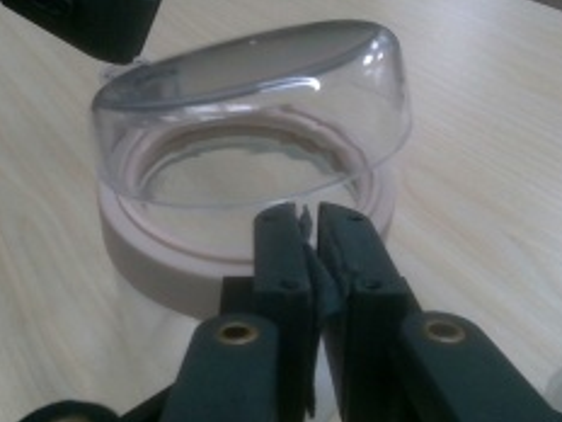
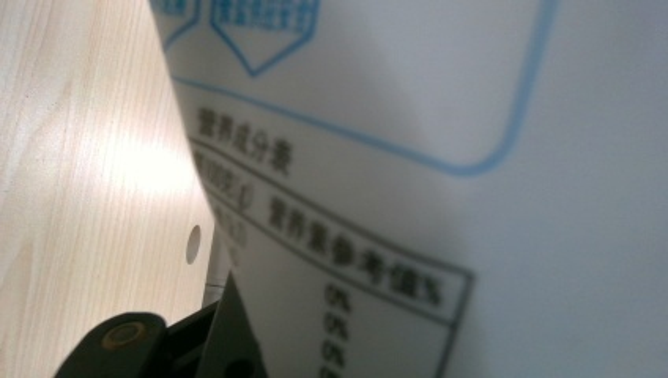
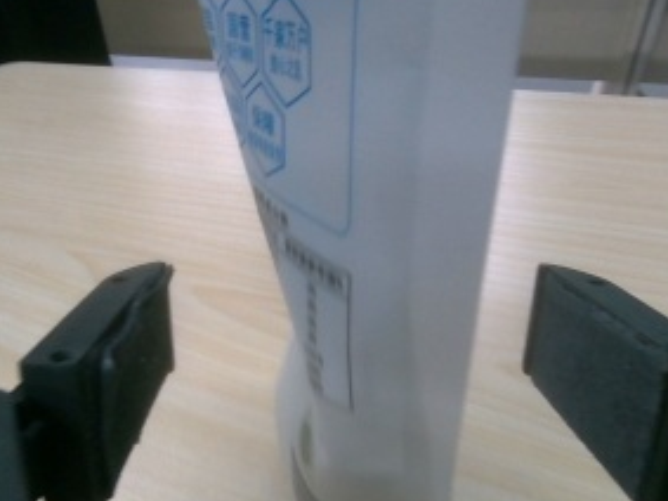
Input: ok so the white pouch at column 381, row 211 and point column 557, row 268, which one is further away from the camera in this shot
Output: Point column 557, row 268
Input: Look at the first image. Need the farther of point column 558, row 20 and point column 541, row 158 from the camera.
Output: Point column 558, row 20
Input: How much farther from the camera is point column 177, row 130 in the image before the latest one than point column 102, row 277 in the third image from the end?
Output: 10.4 cm
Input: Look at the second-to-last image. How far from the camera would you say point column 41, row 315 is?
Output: 18.4 cm
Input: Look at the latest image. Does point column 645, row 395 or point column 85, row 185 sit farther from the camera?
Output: Point column 85, row 185
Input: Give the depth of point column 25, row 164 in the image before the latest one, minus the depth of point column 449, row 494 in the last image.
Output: 6.3 cm
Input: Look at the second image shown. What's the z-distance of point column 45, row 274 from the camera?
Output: 18.3 cm
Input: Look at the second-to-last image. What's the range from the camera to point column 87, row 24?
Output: 19.2 cm
